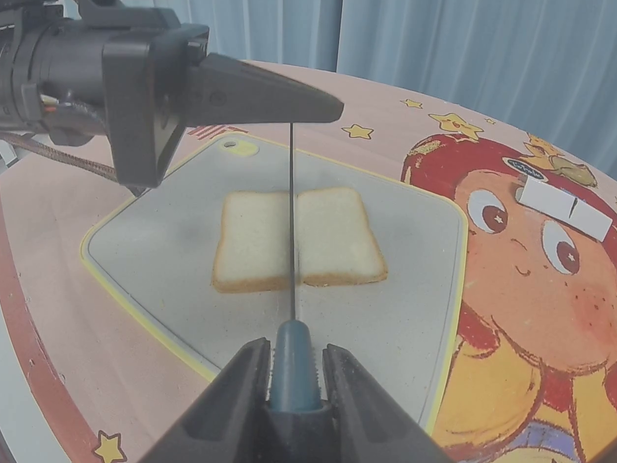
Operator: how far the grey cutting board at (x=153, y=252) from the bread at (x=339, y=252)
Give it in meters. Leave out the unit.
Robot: 0.126
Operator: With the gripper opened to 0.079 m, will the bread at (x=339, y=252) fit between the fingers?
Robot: Yes.
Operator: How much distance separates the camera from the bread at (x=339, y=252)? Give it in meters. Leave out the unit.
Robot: 0.153
